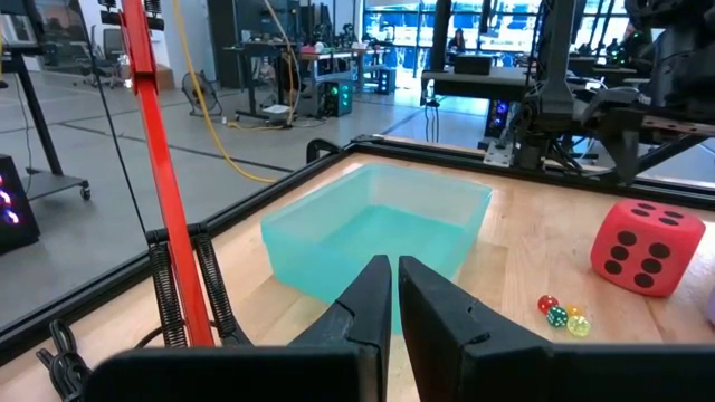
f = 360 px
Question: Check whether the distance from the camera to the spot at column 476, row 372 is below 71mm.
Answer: Yes

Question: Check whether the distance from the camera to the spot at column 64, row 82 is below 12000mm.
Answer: Yes

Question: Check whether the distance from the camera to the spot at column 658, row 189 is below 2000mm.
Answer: Yes

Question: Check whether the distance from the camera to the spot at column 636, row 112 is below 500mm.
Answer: Yes

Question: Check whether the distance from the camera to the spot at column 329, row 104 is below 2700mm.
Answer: No

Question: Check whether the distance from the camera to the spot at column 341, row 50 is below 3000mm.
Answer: No

